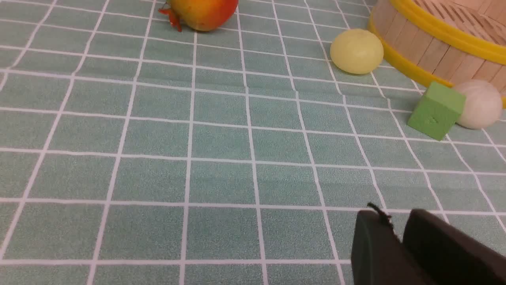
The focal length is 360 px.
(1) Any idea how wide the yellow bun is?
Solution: Just about 56 millimeters.
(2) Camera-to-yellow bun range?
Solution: Roughly 368 millimeters from the viewpoint.
